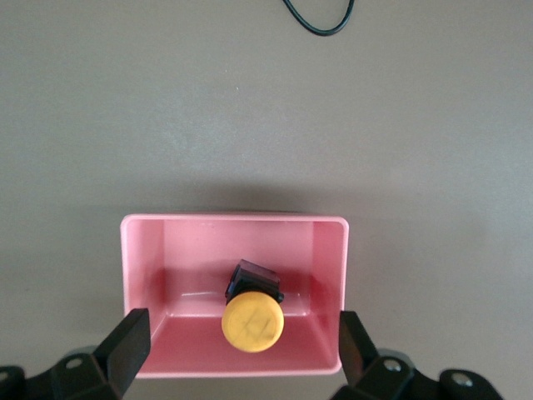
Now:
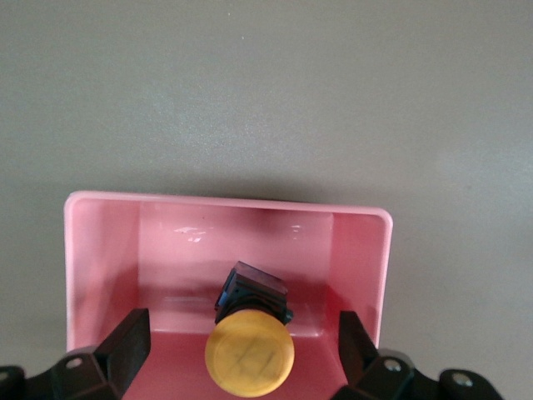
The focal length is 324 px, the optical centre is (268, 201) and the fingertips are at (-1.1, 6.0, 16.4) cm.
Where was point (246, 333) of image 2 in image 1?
[249, 307]
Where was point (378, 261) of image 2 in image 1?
[341, 256]
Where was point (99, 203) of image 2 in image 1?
[139, 222]
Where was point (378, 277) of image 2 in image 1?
[341, 267]
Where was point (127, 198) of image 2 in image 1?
[159, 218]
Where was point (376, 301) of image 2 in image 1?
[340, 283]
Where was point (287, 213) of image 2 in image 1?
[277, 222]
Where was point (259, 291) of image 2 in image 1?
[258, 280]
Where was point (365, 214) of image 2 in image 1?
[330, 221]
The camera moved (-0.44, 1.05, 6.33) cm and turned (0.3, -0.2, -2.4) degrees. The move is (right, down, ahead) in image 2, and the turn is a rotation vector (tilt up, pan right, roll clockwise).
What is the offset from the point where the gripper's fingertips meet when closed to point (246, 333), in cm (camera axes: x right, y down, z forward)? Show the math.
In image 1: (249, 307)
Lens distortion: small
With the camera's turn undone = (249, 307) rotated by (-0.3, 0.2, 2.4) degrees = (246, 308)
Disparity in y = 308 - 333 = -25 px
Pixels from centre = 308 - 201 = 107 px
Depth = (focal length * move down - pixels from centre * move ahead) / disparity = (324 * 1.05 - 107 * 6.33) / (-25) = (340.2 - 677.31) / (-25) = -337.11 / (-25) = 13.5 cm
Right of the camera = (x - centre x) * depth / focal length = (246 - 268) * 13.5 / 324 = -0.9 cm
Down from the camera = (y - centre y) * depth / focal length = (333 - 201) * 13.5 / 324 = 5.5 cm
From the fingertips = (right, down, depth) - fingertips = (-0.9, 5.5, 13.5) - (-1.1, 6.0, 16.4) = (0.2, -0.5, -2.9) cm
Between the fingers? maybe
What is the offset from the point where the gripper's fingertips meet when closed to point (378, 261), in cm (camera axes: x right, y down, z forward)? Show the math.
In image 1: (341, 256)
Lens distortion: small
With the camera's turn undone = (341, 256) rotated by (-0.3, 0.2, 2.4) degrees = (340, 261)
Disparity in x = 340 - 378 = -38 px
Pixels from centre = 340 - 268 = 72 px
Depth = (focal length * move right - pixels from centre * move ahead) / disparity = (324 * (-0.44) - 72 * 6.33) / (-38) = (-142.56 - 455.76) / (-38) = -598.32 / (-38) = 15.7 cm
Right of the camera = (x - centre x) * depth / focal length = (378 - 268) * 15.7 / 324 = 5.3 cm
Down from the camera = (y - centre y) * depth / focal length = (261 - 201) * 15.7 / 324 = 2.9 cm
From the fingertips = (right, down, depth) - fingertips = (5.3, 2.9, 15.7) - (-1.1, 6.0, 16.4) = (6.4, -3.1, -0.7) cm
Between the fingers? no
